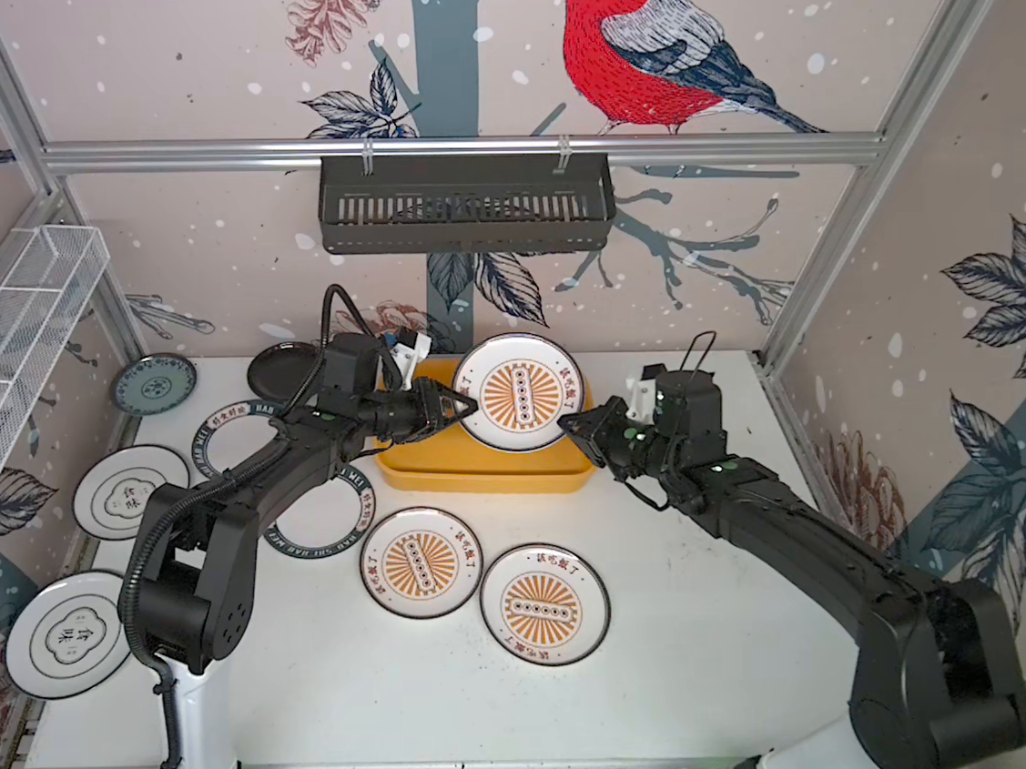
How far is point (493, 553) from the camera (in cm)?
96.3
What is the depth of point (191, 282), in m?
1.130
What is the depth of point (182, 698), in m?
0.564
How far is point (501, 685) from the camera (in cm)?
85.6
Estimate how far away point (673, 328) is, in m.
1.228
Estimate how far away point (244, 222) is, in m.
1.059
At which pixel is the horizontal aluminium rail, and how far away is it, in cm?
(328, 146), 96.6 cm
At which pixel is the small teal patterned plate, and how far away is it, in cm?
(157, 381), 120.3 cm
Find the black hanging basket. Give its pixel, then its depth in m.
(394, 209), 1.075 m
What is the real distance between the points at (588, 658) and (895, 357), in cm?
60.2
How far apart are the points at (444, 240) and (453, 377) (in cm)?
19.3
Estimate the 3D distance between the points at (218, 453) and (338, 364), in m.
0.450
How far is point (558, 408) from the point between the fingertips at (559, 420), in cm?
1.9
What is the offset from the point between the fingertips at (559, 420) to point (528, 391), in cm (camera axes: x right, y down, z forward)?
-3.7, -4.0, 2.7
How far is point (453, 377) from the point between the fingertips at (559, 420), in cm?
15.4
